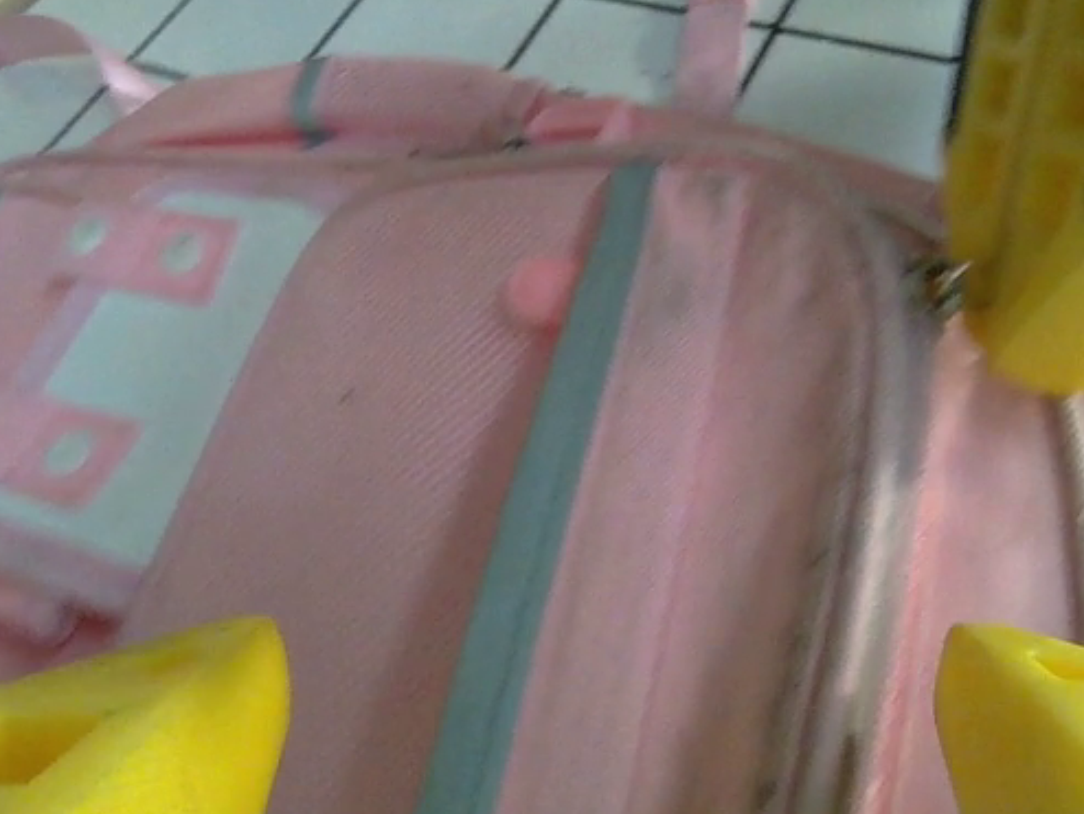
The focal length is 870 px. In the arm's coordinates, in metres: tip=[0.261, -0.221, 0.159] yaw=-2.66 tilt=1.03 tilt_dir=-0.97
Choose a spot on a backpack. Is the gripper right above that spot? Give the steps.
Backpack: pixel (608, 461)
Where the gripper would land: (662, 724)
Gap right in the picture ≈ -0.007 m
Gap up in the picture ≈ 0.041 m
Picture right, in the arm's axes = (cos(yaw), sin(yaw)) = (cos(-2.66), sin(-2.66)) = (-0.886, -0.463)
Picture up, in the arm's axes = (-sin(yaw), cos(yaw)) = (0.463, -0.886)
Move = gap right × picture right + gap up × picture up = -0.007 × (-0.886, -0.463) + 0.041 × (0.463, -0.886) = (0.025, -0.033) m
New position = tip + move = (0.261, -0.221) + (0.025, -0.033) = (0.286, -0.254) m
Length of the move = √(0.025² + (-0.033)²) = 0.041 m
Lined up (within 0.02 m)? 0.041 ≥ 0.02, so no
